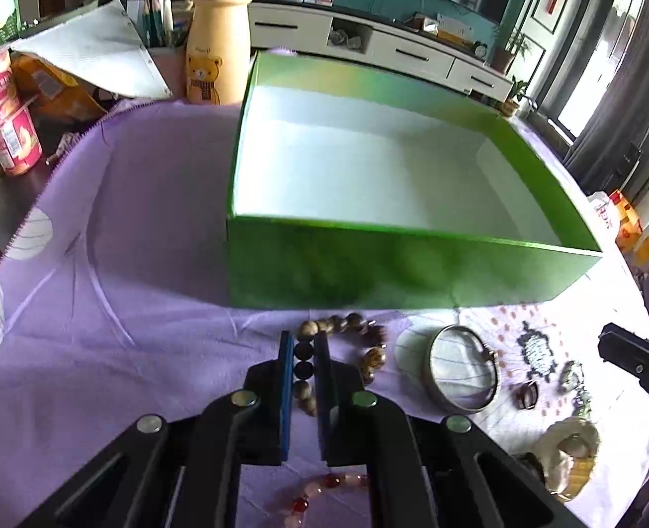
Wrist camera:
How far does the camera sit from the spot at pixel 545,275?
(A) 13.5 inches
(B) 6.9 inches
B

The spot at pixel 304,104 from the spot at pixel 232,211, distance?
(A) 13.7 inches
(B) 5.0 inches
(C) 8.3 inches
C

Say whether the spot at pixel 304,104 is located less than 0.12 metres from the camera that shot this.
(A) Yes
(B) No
B

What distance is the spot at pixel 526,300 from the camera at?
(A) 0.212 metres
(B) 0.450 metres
A

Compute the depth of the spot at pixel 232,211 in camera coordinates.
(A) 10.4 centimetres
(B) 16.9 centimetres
A

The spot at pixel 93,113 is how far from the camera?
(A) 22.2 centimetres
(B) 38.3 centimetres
A

